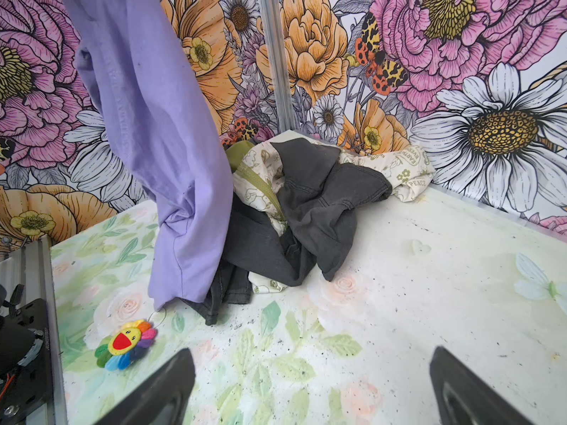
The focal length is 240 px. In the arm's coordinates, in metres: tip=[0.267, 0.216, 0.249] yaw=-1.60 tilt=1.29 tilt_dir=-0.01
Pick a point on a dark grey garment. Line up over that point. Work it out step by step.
Dark grey garment: pixel (326, 188)
Where the gripper would land: below the image
Offset right in the image ≈ 0.020 m
Offset up in the image ≈ 0.349 m
Image right, in the arm's axes = (cos(yaw), sin(yaw)) = (cos(-1.60), sin(-1.60)) = (-0.029, -1.000)
Image up, in the arm's axes = (-sin(yaw), cos(yaw)) = (1.000, -0.029)
Move = offset right × image right + offset up × image up = 0.020 × (-0.029, -1.000) + 0.349 × (1.000, -0.029) = (0.348, -0.030) m
Target = tip + move = (0.267, 0.216) + (0.348, -0.030) = (0.615, 0.186) m
Length of the move = √(0.348² + (-0.030)²) = 0.349 m
Already lined up (within 0.02 m)? 0.349 ≥ 0.02, so no
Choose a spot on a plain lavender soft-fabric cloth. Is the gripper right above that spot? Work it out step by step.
Plain lavender soft-fabric cloth: pixel (132, 62)
Where the gripper would land: below the image
Offset right in the image ≈ -0.189 m
Offset up in the image ≈ 0.276 m
Image right, in the arm's axes = (cos(yaw), sin(yaw)) = (cos(-1.60), sin(-1.60)) = (-0.029, -1.000)
Image up, in the arm's axes = (-sin(yaw), cos(yaw)) = (1.000, -0.029)
Move = offset right × image right + offset up × image up = -0.189 × (-0.029, -1.000) + 0.276 × (1.000, -0.029) = (0.281, 0.181) m
Target = tip + move = (0.267, 0.216) + (0.281, 0.181) = (0.548, 0.397) m
Length of the move = √(0.281² + 0.181²) = 0.334 m
Lined up (within 0.02 m)? 0.334 ≥ 0.02, so no
